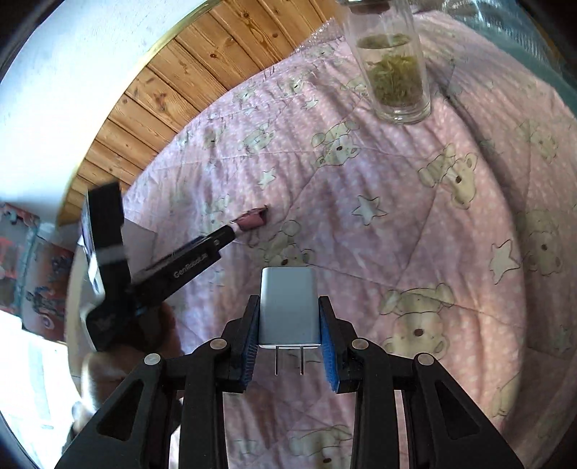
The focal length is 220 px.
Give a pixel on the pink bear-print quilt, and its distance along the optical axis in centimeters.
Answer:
[396,216], 16.1 centimeters

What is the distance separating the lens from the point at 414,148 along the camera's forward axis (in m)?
0.169

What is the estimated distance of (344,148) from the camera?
207 millimetres

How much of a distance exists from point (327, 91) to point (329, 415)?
0.368 meters

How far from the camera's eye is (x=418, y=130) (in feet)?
0.561

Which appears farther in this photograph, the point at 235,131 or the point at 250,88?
the point at 250,88

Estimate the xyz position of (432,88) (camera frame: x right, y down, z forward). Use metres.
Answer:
(0.165, -0.180, 0.167)

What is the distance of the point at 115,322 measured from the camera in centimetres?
10.5

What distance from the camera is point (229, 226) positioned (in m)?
0.235

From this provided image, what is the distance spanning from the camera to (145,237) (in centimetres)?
32.9

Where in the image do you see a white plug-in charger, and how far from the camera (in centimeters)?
[289,307], 10.6 centimeters

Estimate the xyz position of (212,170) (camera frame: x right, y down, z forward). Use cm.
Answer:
(-11.7, -11.4, 31.7)

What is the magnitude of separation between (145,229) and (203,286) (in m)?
0.193

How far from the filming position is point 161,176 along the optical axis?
0.441 meters

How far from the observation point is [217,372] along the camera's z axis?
6.5 centimetres

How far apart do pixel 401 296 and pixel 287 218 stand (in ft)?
0.413

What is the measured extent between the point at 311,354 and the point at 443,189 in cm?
17.0

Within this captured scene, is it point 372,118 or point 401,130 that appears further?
point 372,118

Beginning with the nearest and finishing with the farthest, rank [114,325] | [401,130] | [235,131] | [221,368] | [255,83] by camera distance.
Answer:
1. [221,368]
2. [114,325]
3. [401,130]
4. [235,131]
5. [255,83]
